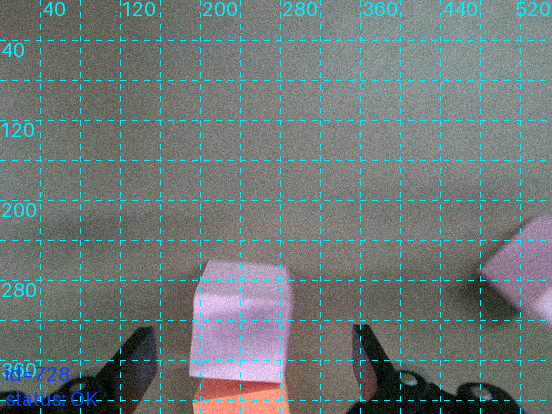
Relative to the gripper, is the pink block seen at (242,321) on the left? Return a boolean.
true

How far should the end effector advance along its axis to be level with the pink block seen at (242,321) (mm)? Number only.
35

